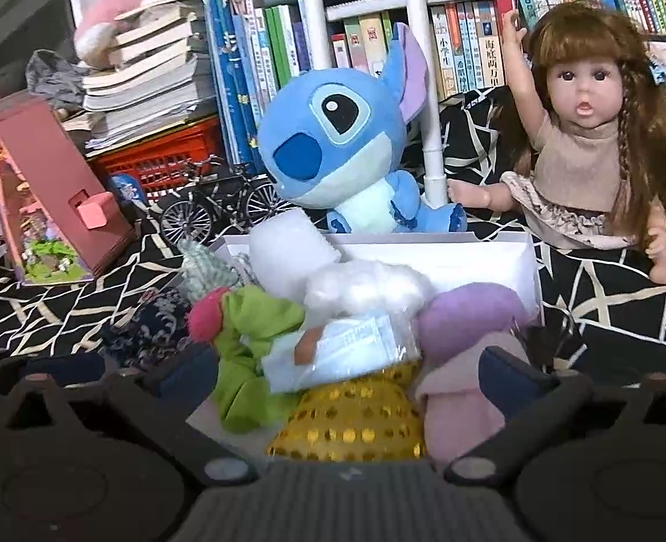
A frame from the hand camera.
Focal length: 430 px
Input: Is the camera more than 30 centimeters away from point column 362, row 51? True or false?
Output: True
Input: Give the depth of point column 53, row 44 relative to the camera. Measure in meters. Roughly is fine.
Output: Approx. 0.61 meters
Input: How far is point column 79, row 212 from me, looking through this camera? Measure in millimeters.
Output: Approx. 481 millimeters
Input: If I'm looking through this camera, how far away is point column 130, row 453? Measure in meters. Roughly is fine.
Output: Approx. 0.06 meters
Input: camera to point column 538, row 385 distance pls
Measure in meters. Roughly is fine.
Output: Approx. 0.09 meters
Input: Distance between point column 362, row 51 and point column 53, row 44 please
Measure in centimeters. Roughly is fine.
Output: Approx. 64 centimeters
